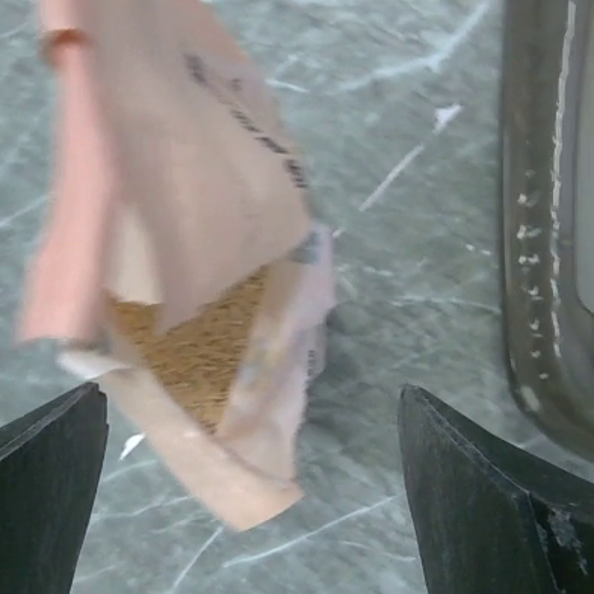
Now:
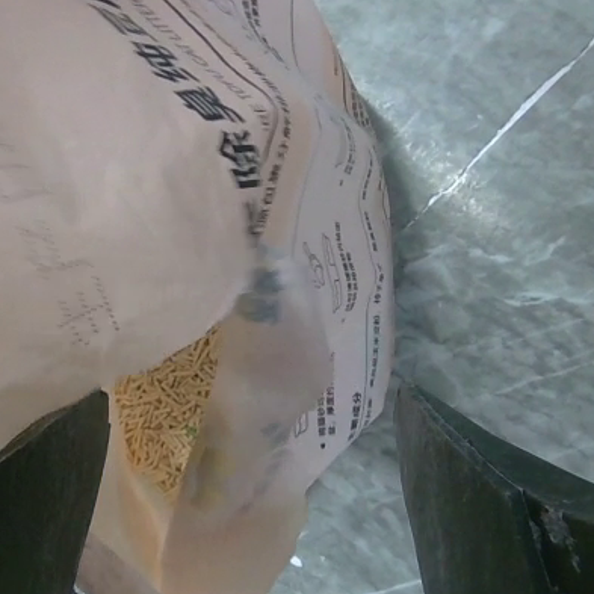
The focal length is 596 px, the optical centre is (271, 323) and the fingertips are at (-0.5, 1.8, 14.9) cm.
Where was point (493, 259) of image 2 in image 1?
[381, 274]
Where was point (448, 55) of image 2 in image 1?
[342, 134]
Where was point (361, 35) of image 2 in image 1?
[281, 116]
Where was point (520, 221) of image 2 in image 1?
[397, 247]
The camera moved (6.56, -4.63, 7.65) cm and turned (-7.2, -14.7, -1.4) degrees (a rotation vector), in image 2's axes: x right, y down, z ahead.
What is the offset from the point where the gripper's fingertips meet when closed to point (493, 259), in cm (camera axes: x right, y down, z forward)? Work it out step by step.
In image 1: (381, 274)
Lens distortion: small
Corrected for the turn = (381, 274) rotated by (7.2, 14.7, 1.4) degrees = (557, 194)
Parallax in y = 194 - 259 = -65 px
Pixels from centre = 194 - 323 = -129 px
Depth = (focal length · move down - pixels from centre · move ahead) / parallax = (596 · (-4.63) - (-129) · 7.65) / (-65) = (-2759.48 - (-986.85)) / (-65) = -1772.63 / (-65) = 27.3 cm
Right of the camera = (x - centre x) · depth / focal length = (493 - 271) · 27.3 / 596 = 10.2 cm
Down from the camera = (y - centre y) · depth / focal length = (259 - 323) · 27.3 / 596 = -2.9 cm
Offset = (right, down, depth) - fingertips = (10.2, -2.9, 27.3) - (-0.5, 1.8, 14.9) = (10.7, -4.7, 12.4) cm
Would closing now pinch that exact spot? no
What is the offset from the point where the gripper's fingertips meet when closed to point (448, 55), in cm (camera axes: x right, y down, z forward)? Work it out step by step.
In image 1: (342, 134)
Lens distortion: small
Corrected for the turn = (342, 134) rotated by (7.2, 14.7, 1.4) degrees = (521, 34)
Parallax in x = 521 - 448 = 73 px
Pixels from centre = 521 - 271 = 250 px
Depth = (focal length · move right - pixels from centre · move ahead) / parallax = (596 · 6.56 - 250 · 7.65) / 73 = (3909.76 - 1912.5) / 73 = 1997.26 / 73 = 27.4 cm
Right of the camera = (x - centre x) · depth / focal length = (448 - 271) · 27.4 / 596 = 8.1 cm
Down from the camera = (y - centre y) · depth / focal length = (55 - 323) · 27.4 / 596 = -12.3 cm
Offset = (right, down, depth) - fingertips = (8.1, -12.3, 27.4) - (-0.5, 1.8, 14.9) = (8.6, -14.1, 12.5) cm
Would closing now pinch that exact spot? no
